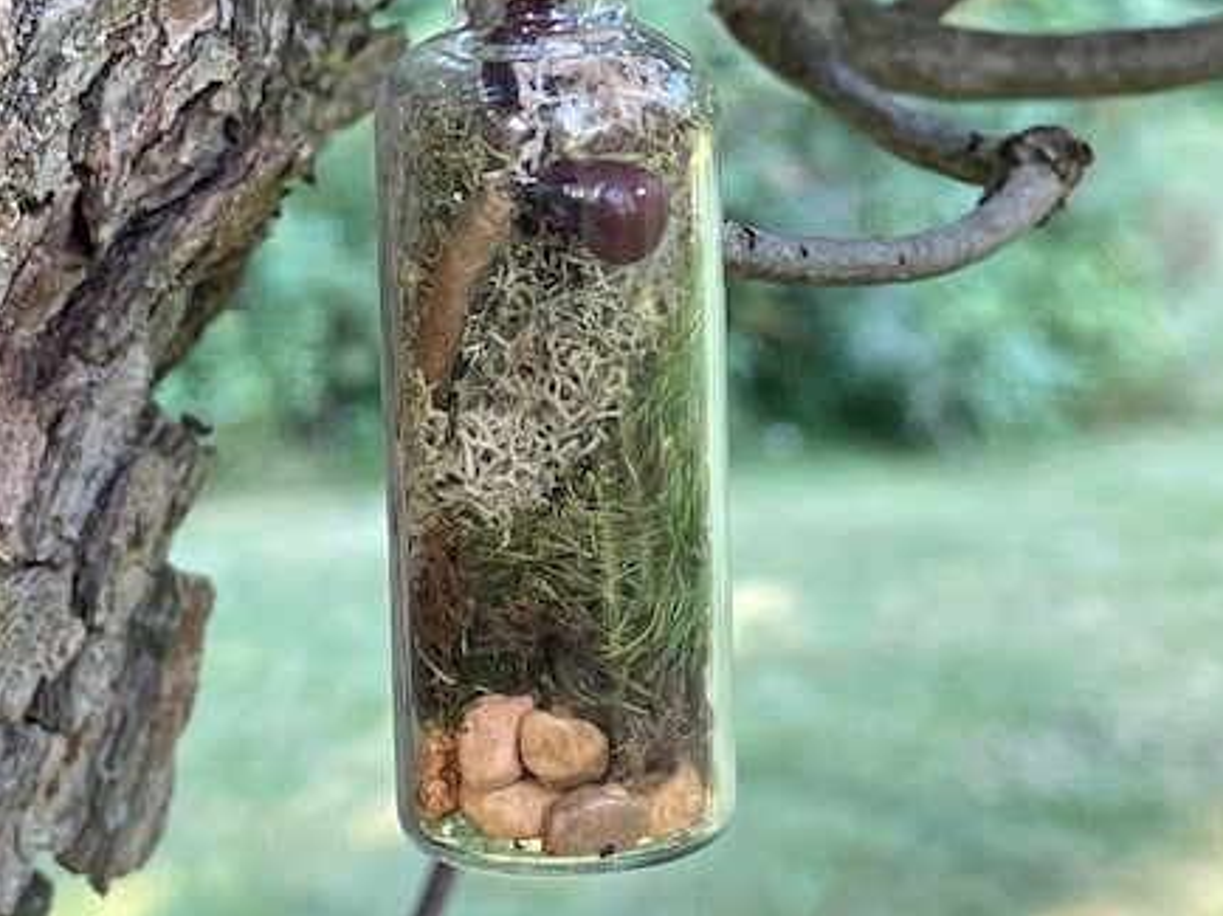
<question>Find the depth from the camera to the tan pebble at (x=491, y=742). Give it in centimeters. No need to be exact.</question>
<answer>Around 18 cm</answer>
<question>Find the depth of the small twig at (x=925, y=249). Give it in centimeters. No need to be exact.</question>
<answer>Around 19 cm</answer>
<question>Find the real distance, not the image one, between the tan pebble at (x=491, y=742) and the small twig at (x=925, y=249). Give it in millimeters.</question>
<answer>Around 38 mm</answer>
